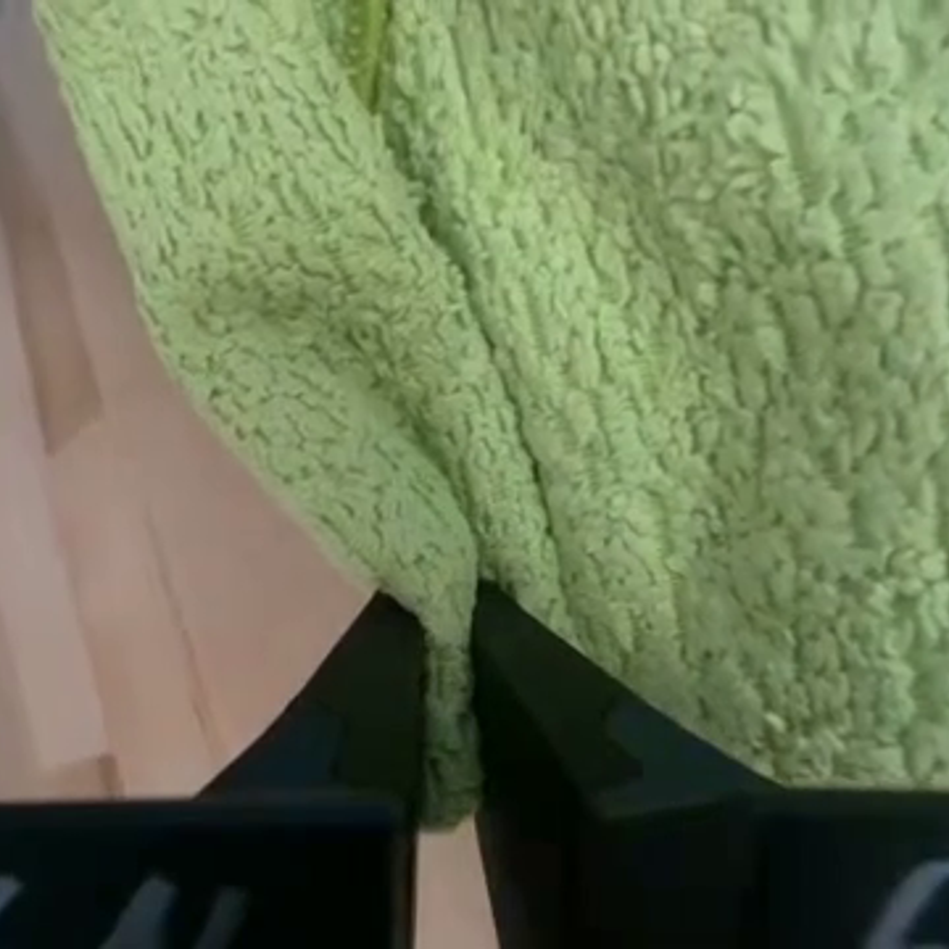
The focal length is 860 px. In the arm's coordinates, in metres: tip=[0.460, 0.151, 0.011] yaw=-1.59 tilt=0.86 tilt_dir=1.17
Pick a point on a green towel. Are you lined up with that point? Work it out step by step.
Green towel: at (433, 570)
Spot straight below the gripper: (497, 610)
Offset right in the picture ≈ 0.005 m (measured in the arm's xy plane; from this camera angle, the point appears left of the landing spot)
Offset up in the picture ≈ 0.008 m
Picture right, in the arm's axes = (cos(yaw), sin(yaw)) = (cos(-1.59), sin(-1.59)) = (-0.019, -1.000)
Picture up, in the arm's axes = (-sin(yaw), cos(yaw)) = (1.000, -0.019)
Move = offset right · picture right + offset up · picture up = 0.005 · (-0.019, -1.000) + 0.008 · (1.000, -0.019) = (0.008, -0.005) m
Target = tip + move = (0.460, 0.151) + (0.008, -0.005) = (0.468, 0.146) m
Length of the move = √(0.008² + (-0.005)²) = 0.009 m
Lined up (within 0.02 m)? 0.009 < 0.02, so yes
